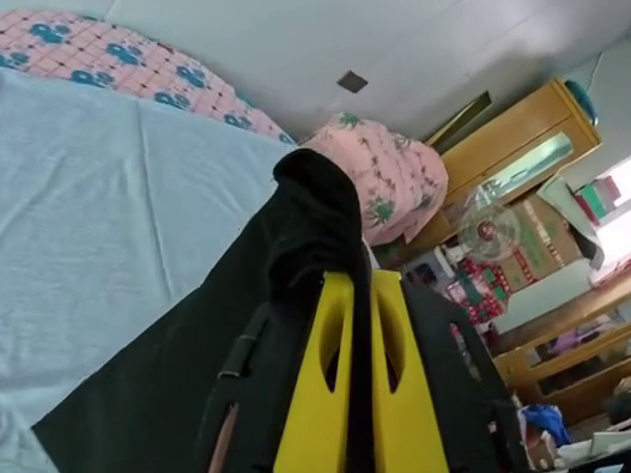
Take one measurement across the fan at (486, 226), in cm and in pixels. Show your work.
True size ≈ 46.1 cm
Edge pixels: (463, 249), (507, 208)
Size in the image = √((507 − 463)² + (249 − 208)²) = 60 px
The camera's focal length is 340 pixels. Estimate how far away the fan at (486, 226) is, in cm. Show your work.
Distance from the camera = focal length × true size / size in the image = 340 × 46.1 / 60 = 261.2 cm
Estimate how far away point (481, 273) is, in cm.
279.7
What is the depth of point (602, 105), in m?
2.511
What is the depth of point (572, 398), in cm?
274.5
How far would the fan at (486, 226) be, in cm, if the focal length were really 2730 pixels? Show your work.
Distance from the camera = focal length × true size / size in the image = 2730 × 46.1 / 60 = 2097.6 cm
